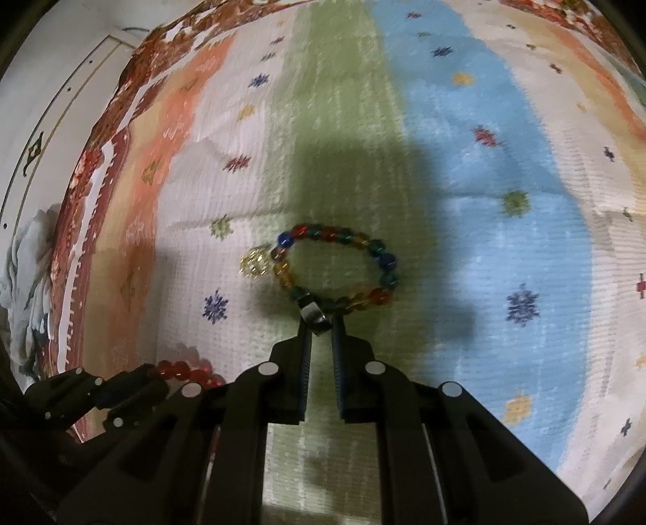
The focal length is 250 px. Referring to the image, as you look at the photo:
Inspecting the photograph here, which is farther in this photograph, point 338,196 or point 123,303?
point 123,303

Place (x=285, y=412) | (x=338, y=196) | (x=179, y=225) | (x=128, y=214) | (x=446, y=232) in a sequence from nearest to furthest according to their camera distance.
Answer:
1. (x=285, y=412)
2. (x=446, y=232)
3. (x=338, y=196)
4. (x=179, y=225)
5. (x=128, y=214)

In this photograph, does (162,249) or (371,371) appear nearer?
(371,371)

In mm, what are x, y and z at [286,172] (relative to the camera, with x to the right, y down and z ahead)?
(-25, -62, 164)

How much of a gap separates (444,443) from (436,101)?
0.659 ft

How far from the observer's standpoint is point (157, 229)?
0.637ft

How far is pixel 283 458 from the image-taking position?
11.8 cm

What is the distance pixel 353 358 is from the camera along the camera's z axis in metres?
0.09

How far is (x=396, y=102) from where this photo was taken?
0.15 meters

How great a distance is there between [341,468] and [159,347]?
0.539 ft

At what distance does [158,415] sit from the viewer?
51 millimetres

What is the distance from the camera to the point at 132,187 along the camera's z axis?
23.5 cm

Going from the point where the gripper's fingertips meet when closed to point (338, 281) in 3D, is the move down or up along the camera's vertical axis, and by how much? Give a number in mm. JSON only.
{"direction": "up", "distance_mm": 25}

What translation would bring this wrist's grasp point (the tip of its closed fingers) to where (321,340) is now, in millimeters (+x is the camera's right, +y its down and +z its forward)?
(-2, 6, 1)

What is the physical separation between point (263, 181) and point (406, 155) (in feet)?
0.33

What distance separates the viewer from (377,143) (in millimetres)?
149

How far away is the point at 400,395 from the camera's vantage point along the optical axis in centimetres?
6.6

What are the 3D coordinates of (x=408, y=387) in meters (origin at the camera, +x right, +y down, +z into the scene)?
(0.027, 0.040, 0.069)

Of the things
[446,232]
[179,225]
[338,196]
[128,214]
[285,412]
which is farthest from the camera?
[128,214]

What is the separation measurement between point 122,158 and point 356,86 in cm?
38.1

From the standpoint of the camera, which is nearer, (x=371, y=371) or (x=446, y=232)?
(x=371, y=371)

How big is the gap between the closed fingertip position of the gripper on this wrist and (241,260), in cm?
7.2

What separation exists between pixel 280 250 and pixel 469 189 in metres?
0.12

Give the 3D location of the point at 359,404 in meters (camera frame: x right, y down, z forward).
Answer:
(0.011, 0.045, 0.068)

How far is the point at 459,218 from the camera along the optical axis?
0.399ft

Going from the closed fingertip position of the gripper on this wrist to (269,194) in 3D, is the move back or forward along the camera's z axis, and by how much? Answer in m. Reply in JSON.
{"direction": "forward", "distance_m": 0.034}

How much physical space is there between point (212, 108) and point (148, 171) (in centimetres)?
10.7
